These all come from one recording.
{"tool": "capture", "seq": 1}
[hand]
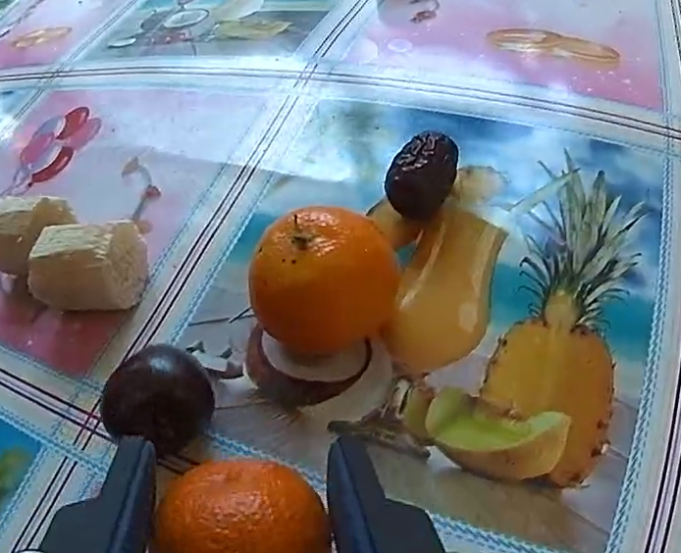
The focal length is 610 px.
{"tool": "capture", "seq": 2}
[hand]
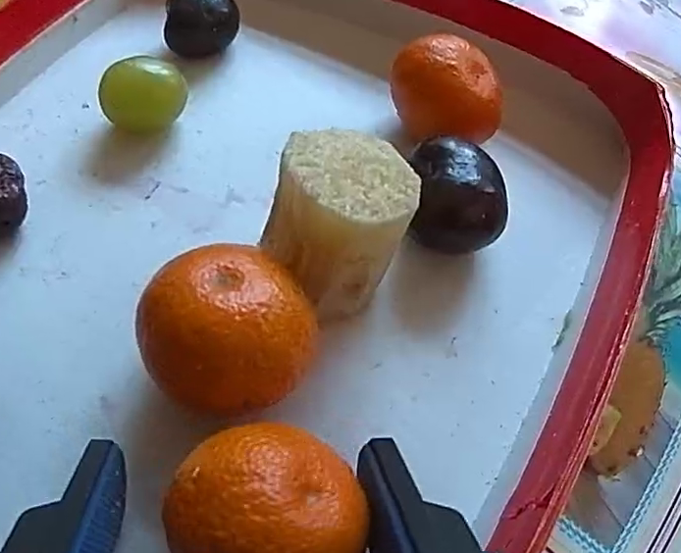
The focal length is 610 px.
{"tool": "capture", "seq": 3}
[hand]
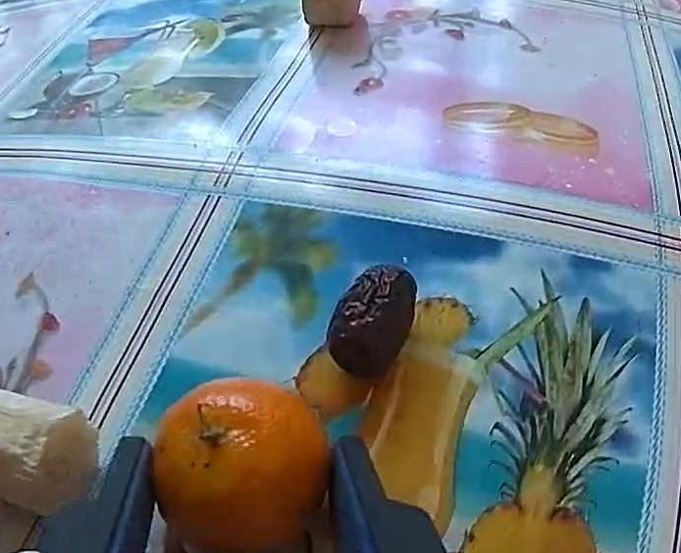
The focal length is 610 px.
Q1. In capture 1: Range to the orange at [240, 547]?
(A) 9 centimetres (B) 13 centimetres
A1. (A)

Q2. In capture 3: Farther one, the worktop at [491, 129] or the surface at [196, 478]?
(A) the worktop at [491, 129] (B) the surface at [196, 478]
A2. (A)

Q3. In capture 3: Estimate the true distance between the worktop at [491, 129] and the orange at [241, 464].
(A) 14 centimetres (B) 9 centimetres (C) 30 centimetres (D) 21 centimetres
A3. (A)

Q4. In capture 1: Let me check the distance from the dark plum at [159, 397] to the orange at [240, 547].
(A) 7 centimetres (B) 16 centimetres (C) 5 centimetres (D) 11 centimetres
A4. (C)

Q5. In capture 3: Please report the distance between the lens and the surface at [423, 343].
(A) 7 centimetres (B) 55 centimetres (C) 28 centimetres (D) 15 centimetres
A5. (D)

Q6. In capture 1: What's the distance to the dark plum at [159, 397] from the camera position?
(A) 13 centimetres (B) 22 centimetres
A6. (A)

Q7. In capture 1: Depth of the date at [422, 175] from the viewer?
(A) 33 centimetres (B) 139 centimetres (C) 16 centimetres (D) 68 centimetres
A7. (C)

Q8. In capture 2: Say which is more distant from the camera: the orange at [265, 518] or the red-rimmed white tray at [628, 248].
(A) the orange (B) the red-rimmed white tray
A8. (B)

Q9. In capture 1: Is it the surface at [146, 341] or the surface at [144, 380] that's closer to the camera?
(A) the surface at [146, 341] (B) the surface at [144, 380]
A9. (B)

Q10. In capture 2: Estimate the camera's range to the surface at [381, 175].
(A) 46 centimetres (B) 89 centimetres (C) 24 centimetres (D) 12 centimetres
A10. (D)

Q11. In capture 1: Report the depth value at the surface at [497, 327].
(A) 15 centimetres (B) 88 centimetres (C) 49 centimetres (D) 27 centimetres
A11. (A)

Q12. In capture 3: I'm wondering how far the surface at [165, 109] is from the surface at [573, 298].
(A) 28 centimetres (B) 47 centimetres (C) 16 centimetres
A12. (C)

